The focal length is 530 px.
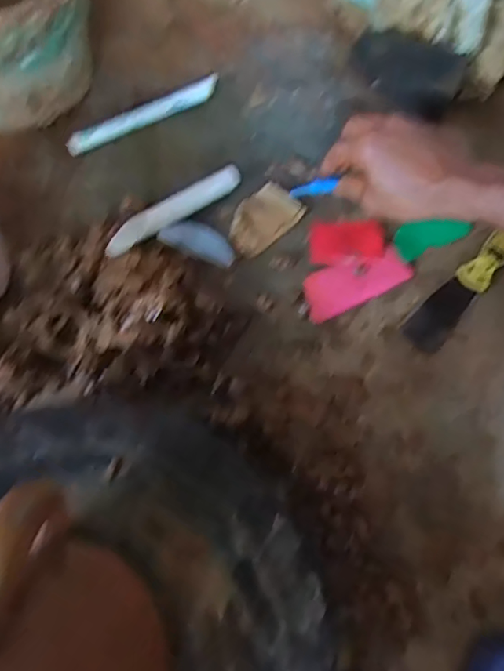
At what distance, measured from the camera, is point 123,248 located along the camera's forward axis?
503mm

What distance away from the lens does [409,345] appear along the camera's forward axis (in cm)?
49.3

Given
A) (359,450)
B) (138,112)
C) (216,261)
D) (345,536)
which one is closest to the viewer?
(345,536)

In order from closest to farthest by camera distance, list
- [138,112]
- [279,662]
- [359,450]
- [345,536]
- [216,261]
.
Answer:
[279,662] → [345,536] → [359,450] → [216,261] → [138,112]

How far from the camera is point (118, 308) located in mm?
468

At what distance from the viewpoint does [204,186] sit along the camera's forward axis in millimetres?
533

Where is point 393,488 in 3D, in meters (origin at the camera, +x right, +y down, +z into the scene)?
(0.122, 0.133, 0.455)

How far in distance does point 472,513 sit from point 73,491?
33.0cm

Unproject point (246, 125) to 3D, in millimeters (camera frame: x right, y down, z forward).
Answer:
(-6, -243, 610)

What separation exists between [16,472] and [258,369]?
215 mm

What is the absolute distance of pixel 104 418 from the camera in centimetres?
38.8

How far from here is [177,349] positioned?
0.471m

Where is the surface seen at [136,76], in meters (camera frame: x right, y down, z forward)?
(-0.136, -0.306, 0.622)

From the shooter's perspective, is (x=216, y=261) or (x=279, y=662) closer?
(x=279, y=662)

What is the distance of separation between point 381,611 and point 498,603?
0.099 metres

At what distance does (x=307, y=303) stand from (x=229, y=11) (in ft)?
1.296

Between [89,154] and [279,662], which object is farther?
[89,154]

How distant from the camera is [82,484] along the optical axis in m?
0.365

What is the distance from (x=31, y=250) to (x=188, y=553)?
1.150 ft

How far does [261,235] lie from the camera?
0.535m

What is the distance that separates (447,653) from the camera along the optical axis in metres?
0.414

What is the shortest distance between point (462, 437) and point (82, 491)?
0.322 meters

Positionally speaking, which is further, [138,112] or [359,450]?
[138,112]
